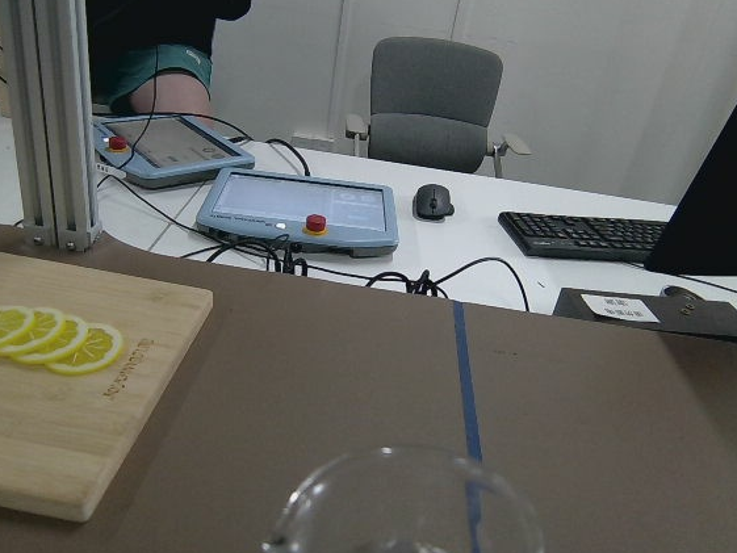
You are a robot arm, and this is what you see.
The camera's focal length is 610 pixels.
depth from camera for the surface at x=74, y=275

Around 53.2 cm.

What depth would a depth sensor at the camera report for the surface at x=379, y=442?

Around 44.3 cm.

How much more depth does the surface at x=132, y=68 have than the surface at x=57, y=394?

Around 100.5 cm.

The surface at x=708, y=57: less than 400 cm from camera?

Yes.

Tell me whether the surface at x=381, y=476 is closer to the camera than the surface at x=154, y=346.

Yes.

